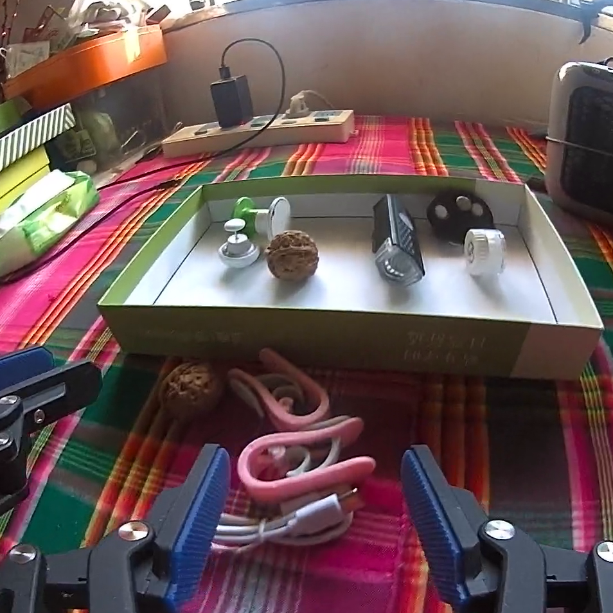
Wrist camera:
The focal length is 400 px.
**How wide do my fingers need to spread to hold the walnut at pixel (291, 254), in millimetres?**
Approximately 29 mm.

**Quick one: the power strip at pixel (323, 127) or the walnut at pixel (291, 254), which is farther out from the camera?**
Probably the power strip.

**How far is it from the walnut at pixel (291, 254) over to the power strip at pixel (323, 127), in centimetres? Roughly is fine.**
Around 29 cm.

